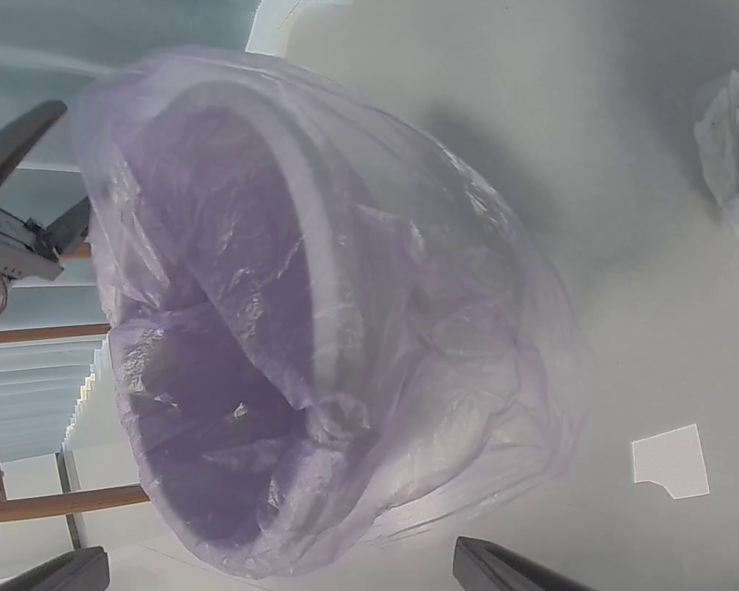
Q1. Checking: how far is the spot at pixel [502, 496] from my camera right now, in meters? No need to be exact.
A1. 0.28 meters

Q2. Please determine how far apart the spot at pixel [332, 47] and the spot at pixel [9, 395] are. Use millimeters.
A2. 1762 millimeters

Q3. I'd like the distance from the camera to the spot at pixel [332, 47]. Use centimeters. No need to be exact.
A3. 43 centimeters

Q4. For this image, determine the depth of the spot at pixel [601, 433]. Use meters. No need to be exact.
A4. 0.24 meters

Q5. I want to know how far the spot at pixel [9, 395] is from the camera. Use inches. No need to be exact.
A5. 43 inches

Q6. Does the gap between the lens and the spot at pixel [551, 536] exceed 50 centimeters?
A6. No

